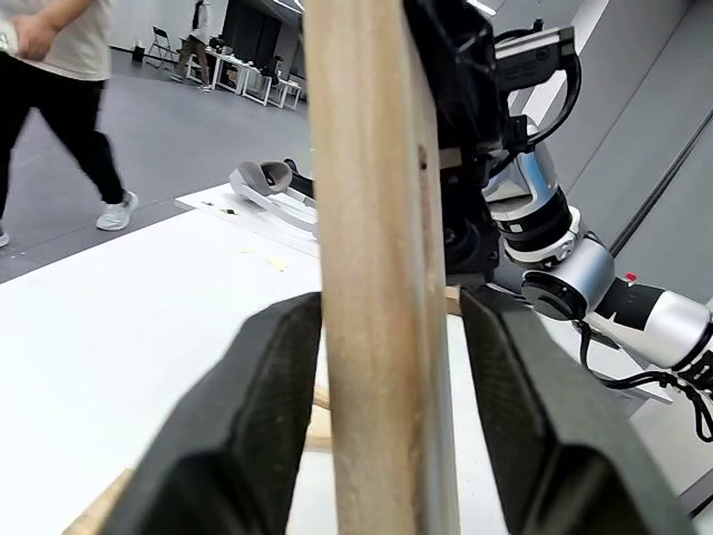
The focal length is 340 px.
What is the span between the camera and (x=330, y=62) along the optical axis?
7.7 cm

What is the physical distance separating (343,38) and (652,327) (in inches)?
16.61

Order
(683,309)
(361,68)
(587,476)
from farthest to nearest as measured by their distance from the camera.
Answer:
1. (683,309)
2. (361,68)
3. (587,476)

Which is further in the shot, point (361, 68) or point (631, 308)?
point (631, 308)

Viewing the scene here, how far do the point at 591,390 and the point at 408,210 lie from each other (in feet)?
0.163

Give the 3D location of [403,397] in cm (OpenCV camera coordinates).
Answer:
(0.8, 2.6, 7.8)

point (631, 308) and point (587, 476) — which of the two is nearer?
point (587, 476)

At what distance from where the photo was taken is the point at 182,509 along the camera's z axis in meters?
0.052

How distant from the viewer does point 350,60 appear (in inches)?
2.96

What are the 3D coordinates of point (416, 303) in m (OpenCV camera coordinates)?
(0.011, 0.004, 0.080)

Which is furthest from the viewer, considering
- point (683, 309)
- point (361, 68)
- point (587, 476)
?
point (683, 309)

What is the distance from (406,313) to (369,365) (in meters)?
0.015

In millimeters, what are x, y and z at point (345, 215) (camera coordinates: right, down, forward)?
(-5, -16, 78)

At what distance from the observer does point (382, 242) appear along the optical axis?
0.076 meters

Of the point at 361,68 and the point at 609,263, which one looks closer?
the point at 361,68

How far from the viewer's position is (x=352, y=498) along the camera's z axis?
85mm

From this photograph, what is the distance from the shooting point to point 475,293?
0.291ft

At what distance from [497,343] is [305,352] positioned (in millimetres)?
46

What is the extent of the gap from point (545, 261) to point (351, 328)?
1.145 ft

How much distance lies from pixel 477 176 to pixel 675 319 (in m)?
0.317

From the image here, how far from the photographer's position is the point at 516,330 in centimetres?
6.9

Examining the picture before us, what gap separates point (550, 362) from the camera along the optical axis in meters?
0.062

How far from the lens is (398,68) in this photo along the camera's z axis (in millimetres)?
75
